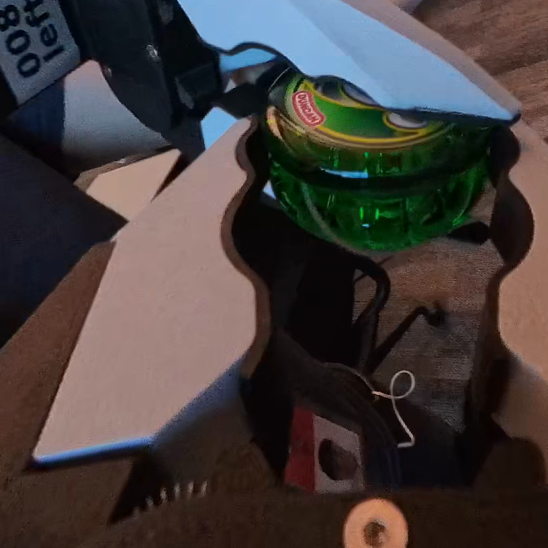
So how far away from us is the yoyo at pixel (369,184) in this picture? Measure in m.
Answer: 0.115 m
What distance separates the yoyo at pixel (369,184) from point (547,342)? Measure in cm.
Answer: 5.6 cm
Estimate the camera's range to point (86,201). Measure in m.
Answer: 0.417 m
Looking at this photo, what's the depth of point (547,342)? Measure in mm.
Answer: 70 mm
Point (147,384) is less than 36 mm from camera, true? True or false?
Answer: False
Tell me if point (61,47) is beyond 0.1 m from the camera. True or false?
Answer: True
